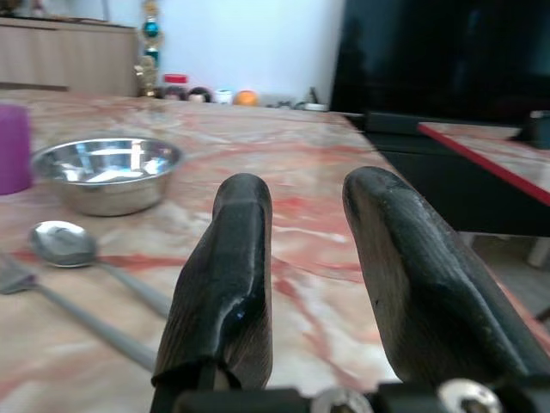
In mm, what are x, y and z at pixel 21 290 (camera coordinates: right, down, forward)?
(-172, 57, 233)

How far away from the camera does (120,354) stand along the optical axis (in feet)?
0.638

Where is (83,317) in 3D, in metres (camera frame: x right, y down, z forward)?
(-0.121, 0.070, 0.217)

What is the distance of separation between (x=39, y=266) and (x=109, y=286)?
0.197 feet

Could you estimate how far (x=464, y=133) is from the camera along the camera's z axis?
1.055 m

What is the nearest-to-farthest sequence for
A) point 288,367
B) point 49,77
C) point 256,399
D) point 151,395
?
point 256,399 → point 151,395 → point 288,367 → point 49,77

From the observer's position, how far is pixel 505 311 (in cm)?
7.2

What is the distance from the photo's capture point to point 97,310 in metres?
0.223

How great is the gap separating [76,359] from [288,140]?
0.612 m

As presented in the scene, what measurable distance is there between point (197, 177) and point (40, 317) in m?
0.278

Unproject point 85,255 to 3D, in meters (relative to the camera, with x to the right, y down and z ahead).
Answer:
(-0.147, 0.039, 0.267)

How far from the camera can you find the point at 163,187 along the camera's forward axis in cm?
35.1

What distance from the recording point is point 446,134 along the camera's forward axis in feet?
3.330

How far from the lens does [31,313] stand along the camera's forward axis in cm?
21.6

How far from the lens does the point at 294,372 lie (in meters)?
0.195

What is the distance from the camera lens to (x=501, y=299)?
74 millimetres

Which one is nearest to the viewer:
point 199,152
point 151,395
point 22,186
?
point 151,395

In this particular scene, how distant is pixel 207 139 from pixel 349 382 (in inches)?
22.23

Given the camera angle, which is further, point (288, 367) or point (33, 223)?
point (33, 223)

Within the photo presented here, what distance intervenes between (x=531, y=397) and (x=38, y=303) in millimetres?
259

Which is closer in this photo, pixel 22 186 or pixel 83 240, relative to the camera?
pixel 83 240

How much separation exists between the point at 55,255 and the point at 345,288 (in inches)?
8.61
